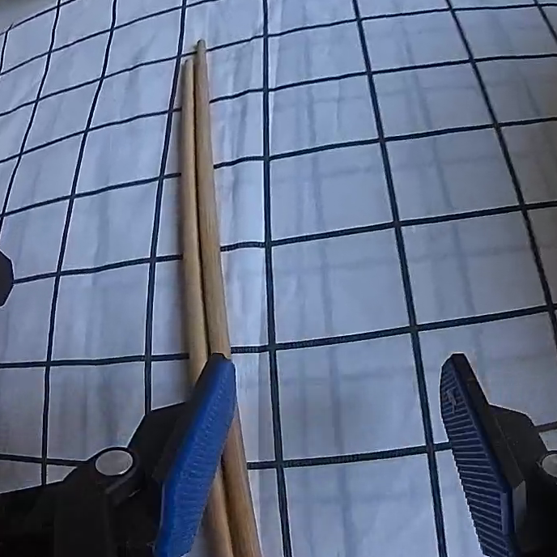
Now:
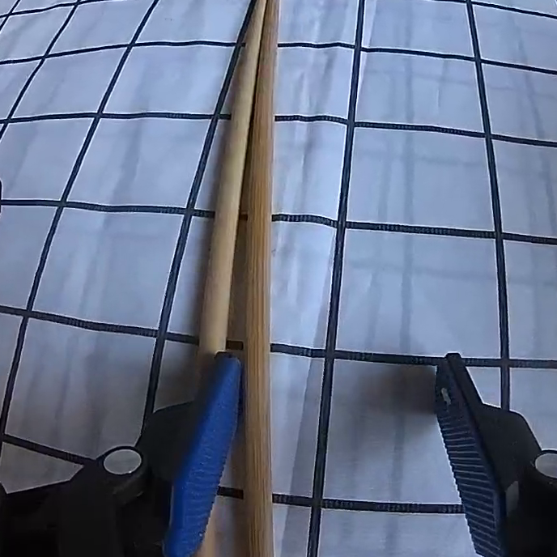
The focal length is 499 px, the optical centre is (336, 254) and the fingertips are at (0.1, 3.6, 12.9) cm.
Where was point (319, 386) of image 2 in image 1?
[267, 373]
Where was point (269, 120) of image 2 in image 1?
[209, 168]
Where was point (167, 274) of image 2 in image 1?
[145, 312]
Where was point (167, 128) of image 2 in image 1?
[126, 195]
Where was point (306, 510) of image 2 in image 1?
[272, 472]
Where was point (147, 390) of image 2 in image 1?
[146, 402]
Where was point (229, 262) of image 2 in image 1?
[199, 290]
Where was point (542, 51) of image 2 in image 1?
[428, 47]
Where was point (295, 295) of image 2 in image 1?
[239, 307]
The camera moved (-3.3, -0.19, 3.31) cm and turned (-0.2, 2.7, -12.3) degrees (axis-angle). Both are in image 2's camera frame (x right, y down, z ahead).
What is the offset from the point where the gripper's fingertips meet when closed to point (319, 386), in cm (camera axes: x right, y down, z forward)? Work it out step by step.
In image 1: (267, 373)
Lens distortion: small
With the camera's turn undone = (267, 373) rotated by (0.2, -2.7, 12.3) degrees = (219, 352)
Disparity in x = 219 - 319 = -100 px
Pixels from centre = 219 - 336 = -117 px
Depth = (focal length · move right - pixels from centre · move ahead) / disparity = (499 · (-3.3) - (-117) · 3.31) / (-100) = (-1646.7 - (-387.27)) / (-100) = -1259.43 / (-100) = 12.6 cm
Right of the camera = (x - centre x) · depth / focal length = (319 - 336) · 12.6 / 499 = -0.4 cm
Down from the camera = (y - centre y) · depth / focal length = (386 - 254) · 12.6 / 499 = 3.3 cm
From the fingertips = (right, down, depth) - fingertips = (-0.4, 3.3, 12.6) - (0.1, 3.6, 12.9) = (-0.5, -0.3, -0.3) cm
Between the fingers? yes
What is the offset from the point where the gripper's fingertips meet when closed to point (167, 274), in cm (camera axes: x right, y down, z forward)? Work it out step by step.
In image 1: (145, 312)
Lens distortion: too large to triangulate
Depth by eye ≈ 13.8 cm
Right of the camera ≈ -4.9 cm
Down from the camera ≈ 0.6 cm
From the fingertips = (right, down, depth) - fingertips = (-4.9, 0.6, 13.8) - (0.1, 3.6, 12.9) = (-5.0, -3.0, 0.9) cm
Between the fingers? no
